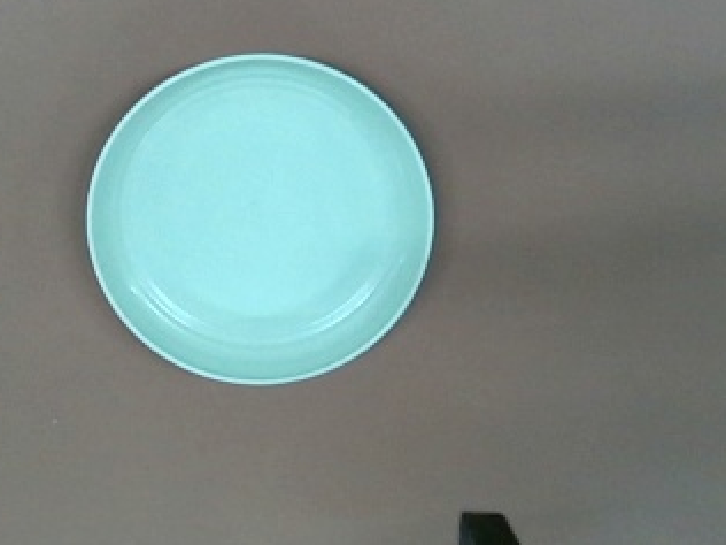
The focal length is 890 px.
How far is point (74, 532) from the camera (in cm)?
59.4
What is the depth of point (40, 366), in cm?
55.9
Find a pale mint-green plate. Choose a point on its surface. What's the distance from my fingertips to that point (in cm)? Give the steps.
Where the fingertips would meet: at (206, 532), depth ≈ 16.4 cm
Pale mint-green plate: at (263, 198), depth ≈ 52.6 cm
Ahead = object depth − fingertip depth = 52.6 − 16.4 = 36.2 cm
Right of the fingertips ≈ 1.0 cm
Down from the fingertips ≈ -6.5 cm
Straight-line distance = √(ahead² + right² + down²) = √(36.2² + 1.0² + (-6.5)²) = 36.8 cm
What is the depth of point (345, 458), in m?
0.579
